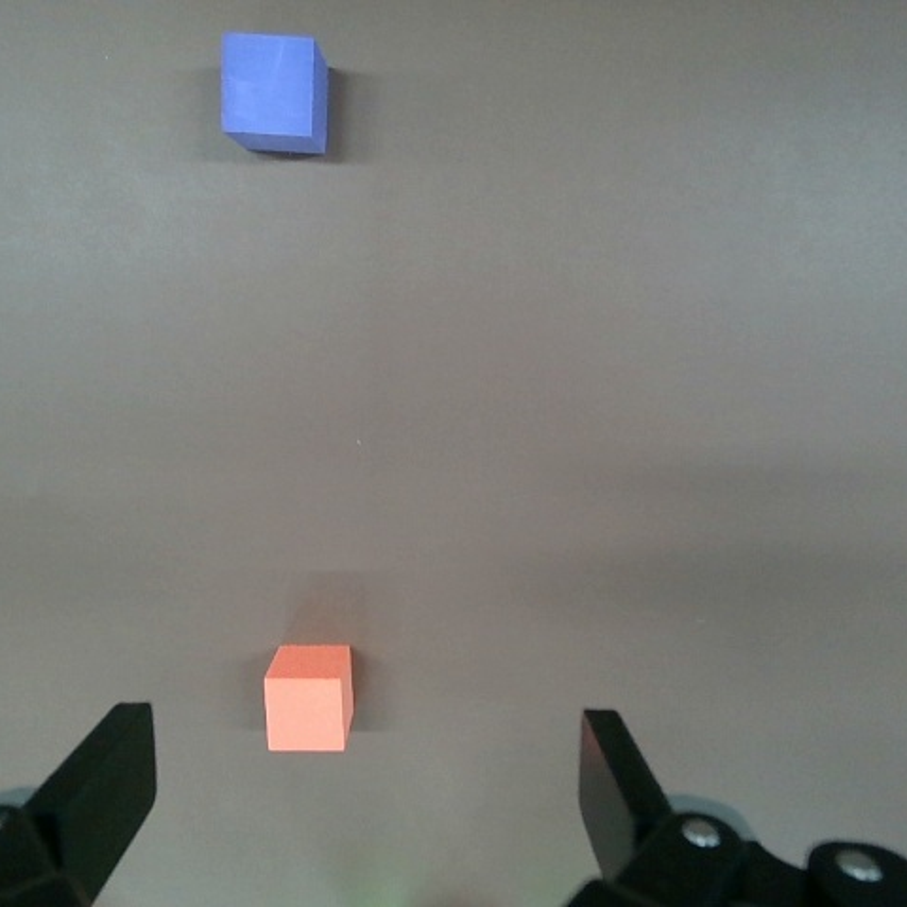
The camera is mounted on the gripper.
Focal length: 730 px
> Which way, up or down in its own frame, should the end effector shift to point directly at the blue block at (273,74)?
Up.
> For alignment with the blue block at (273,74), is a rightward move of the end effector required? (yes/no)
No
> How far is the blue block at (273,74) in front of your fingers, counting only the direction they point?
33.7 cm forward.
